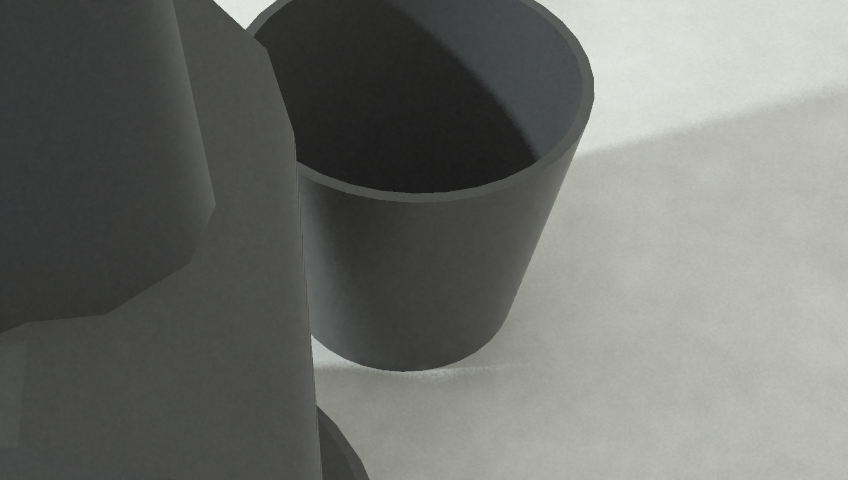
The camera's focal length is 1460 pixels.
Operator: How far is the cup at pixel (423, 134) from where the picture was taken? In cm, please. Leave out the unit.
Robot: 42.7
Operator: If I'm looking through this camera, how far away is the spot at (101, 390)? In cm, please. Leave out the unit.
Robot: 20.4
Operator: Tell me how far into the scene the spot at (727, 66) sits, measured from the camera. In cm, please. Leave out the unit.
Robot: 50.1
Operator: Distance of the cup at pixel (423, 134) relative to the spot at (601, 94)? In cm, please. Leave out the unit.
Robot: 8.7
